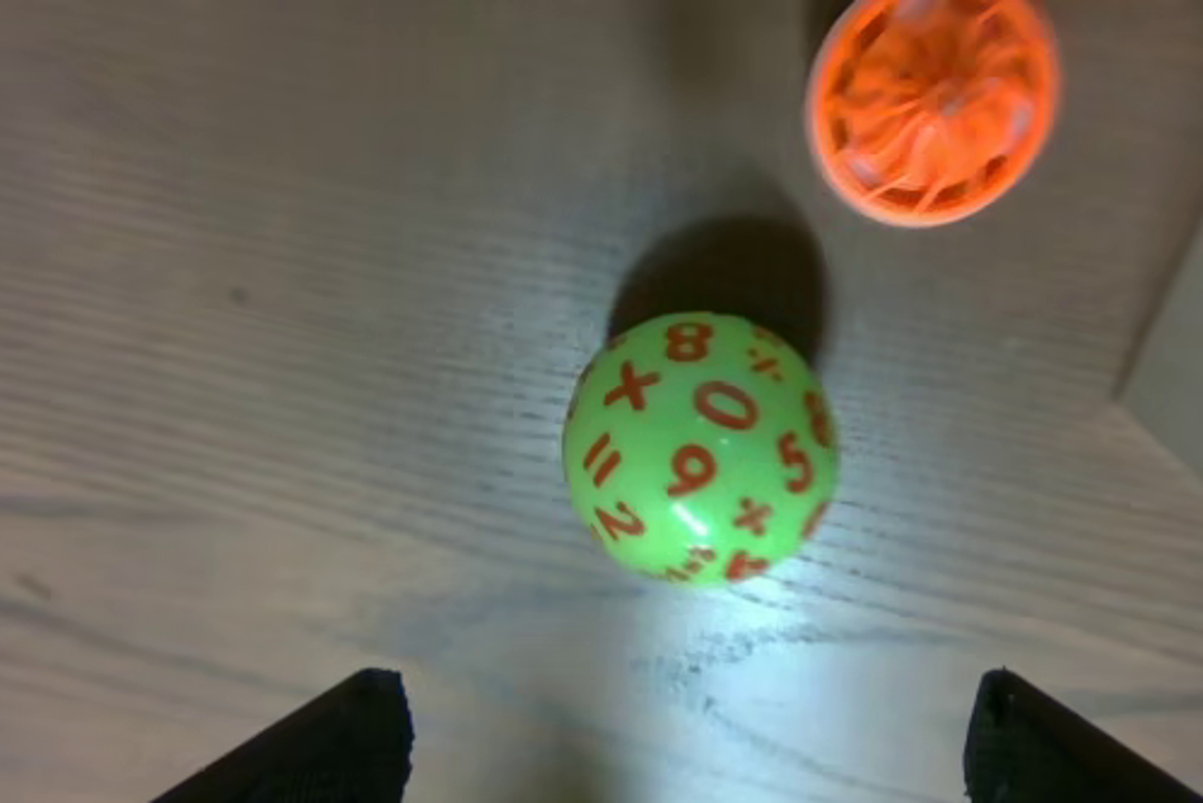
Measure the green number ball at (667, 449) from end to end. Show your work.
True size ≈ 6.1 cm
Endpoints: (562, 449), (835, 449)
Size in pixels = 835 - 562 = 273 px
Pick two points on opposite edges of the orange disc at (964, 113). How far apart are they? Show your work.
True size ≈ 5.1 cm
Endpoints: (806, 113), (1054, 113)
Size in pixels = 1054 - 806 = 248 px
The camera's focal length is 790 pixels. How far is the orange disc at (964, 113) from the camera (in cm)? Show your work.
Depth = focal length × true size / size in pixels = 790 × 5.1 / 248 = 16.2 cm
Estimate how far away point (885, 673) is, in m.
0.261
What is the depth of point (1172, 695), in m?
0.258
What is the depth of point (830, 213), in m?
0.199
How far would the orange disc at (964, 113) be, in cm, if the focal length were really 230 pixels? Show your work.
Depth = focal length × true size / size in pixels = 230 × 5.1 / 248 = 4.7 cm
